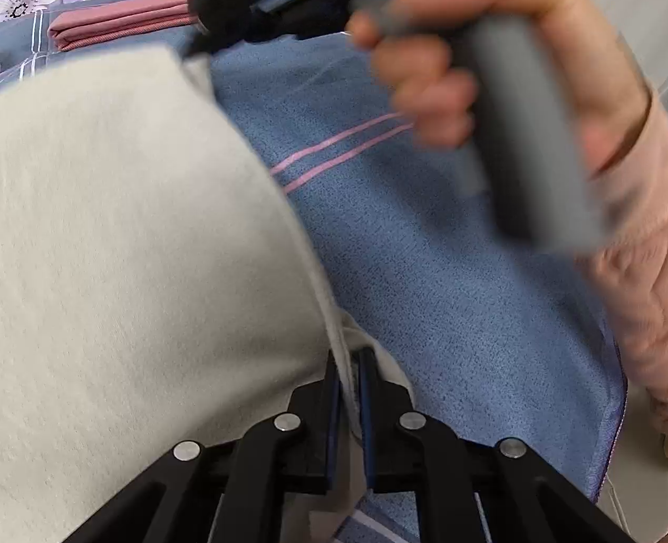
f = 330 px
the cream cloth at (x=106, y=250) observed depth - 3.9 inches
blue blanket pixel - (x=433, y=277)
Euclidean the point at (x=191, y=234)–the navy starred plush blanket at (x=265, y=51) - No navy starred plush blanket in view
